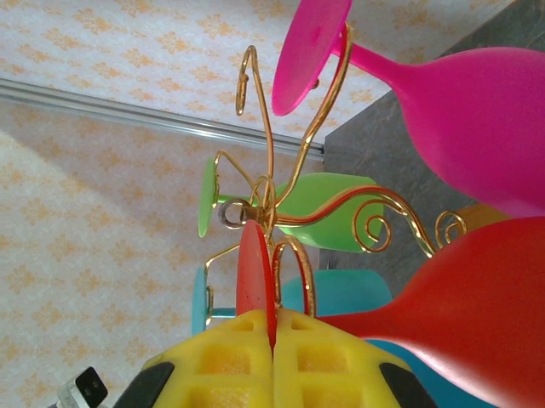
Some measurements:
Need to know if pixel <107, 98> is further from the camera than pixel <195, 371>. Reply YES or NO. YES
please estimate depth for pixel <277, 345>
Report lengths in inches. Looks like 3 inches.
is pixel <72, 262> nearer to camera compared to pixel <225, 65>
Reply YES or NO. NO
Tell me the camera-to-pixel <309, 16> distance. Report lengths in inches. Approximately 6 inches.
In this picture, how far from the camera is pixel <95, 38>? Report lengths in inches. It's roughly 22 inches from the lens.
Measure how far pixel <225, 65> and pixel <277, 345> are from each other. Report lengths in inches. I'd say 24 inches.
